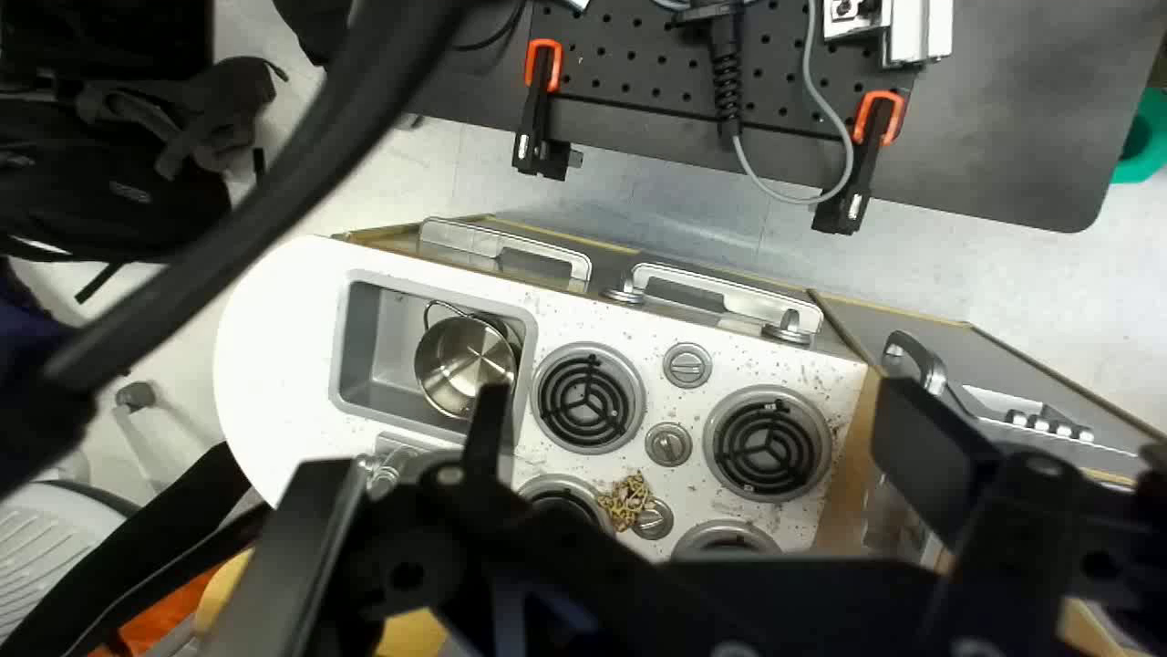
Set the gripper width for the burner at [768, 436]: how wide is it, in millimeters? ~132mm
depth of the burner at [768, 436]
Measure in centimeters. ~73.3cm
